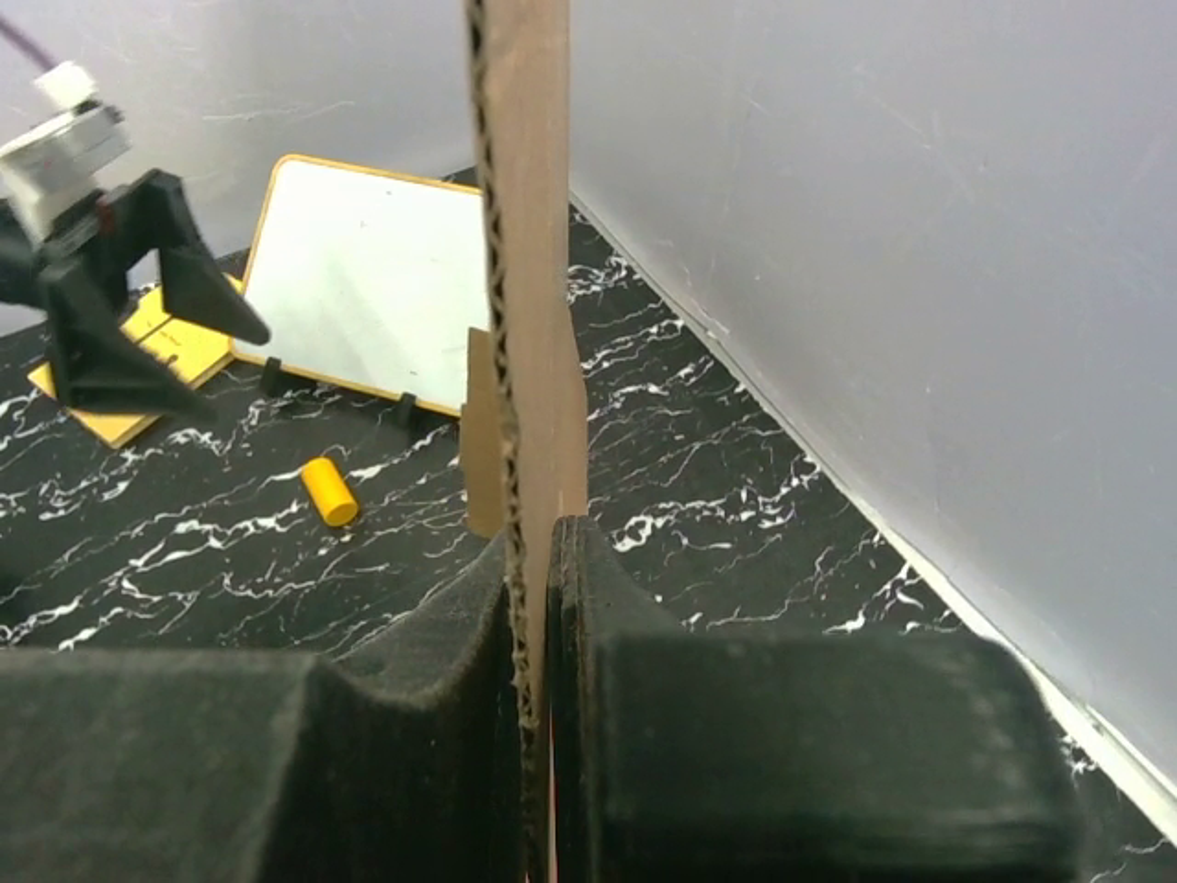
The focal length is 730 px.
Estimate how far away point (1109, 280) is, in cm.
39.7
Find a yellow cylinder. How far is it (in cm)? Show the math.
Pixel: (328, 492)
Endpoints: (312, 460), (346, 523)
Apparent span = √((346 − 312)² + (523 − 460)²) = 72 px
Actual span ≈ 6.6 cm
Distance from the camera = focal length × actual span / apparent span = 730 × 6.6 / 72 = 66.9 cm
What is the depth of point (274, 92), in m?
0.787
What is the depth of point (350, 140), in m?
0.868
